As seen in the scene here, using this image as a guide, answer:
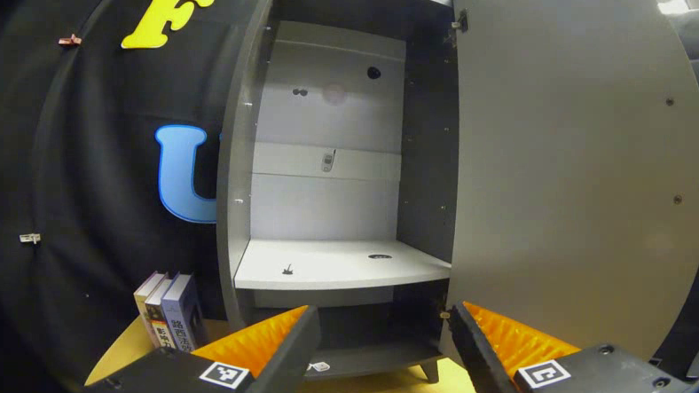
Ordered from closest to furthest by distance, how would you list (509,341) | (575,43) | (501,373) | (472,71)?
1. (501,373)
2. (509,341)
3. (575,43)
4. (472,71)

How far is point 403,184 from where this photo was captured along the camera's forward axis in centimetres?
64.5

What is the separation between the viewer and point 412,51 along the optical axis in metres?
0.593

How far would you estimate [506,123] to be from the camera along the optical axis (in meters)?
0.313

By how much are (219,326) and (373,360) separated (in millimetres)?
496

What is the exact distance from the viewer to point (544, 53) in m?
0.240

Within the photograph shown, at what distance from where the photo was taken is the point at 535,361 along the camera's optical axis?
7.5 centimetres

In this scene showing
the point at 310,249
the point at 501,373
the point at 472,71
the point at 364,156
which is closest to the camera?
the point at 501,373

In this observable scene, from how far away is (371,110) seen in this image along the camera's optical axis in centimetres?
64.1

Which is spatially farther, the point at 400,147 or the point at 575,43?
the point at 400,147

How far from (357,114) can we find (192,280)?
57.1 centimetres

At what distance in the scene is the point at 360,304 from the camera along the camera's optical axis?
2.175ft

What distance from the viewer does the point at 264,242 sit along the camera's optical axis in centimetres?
56.3

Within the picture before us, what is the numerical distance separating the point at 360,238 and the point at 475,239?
1.056 feet

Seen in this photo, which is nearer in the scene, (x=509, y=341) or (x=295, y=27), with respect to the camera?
(x=509, y=341)

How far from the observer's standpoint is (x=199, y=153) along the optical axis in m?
0.697

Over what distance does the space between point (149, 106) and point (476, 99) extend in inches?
32.72

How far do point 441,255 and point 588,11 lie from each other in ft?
1.565

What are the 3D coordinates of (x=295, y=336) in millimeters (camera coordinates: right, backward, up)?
(-28, -122, -78)

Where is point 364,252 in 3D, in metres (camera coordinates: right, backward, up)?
(0.026, -0.533, -0.122)

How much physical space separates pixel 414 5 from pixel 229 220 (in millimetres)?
520

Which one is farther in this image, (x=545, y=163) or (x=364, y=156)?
(x=364, y=156)

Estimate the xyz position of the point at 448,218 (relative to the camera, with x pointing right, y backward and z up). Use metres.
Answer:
(0.160, -0.442, -0.043)
